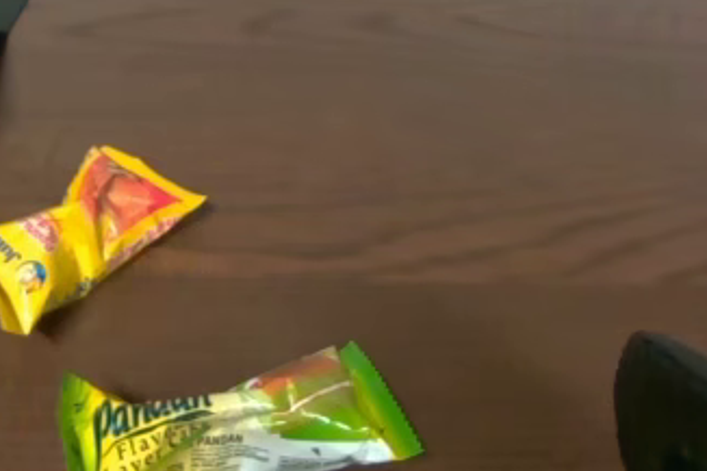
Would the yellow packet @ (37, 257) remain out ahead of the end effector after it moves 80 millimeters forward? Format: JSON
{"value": true}

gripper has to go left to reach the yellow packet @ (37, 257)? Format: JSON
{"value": true}

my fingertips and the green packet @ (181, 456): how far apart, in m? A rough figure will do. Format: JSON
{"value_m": 0.16}

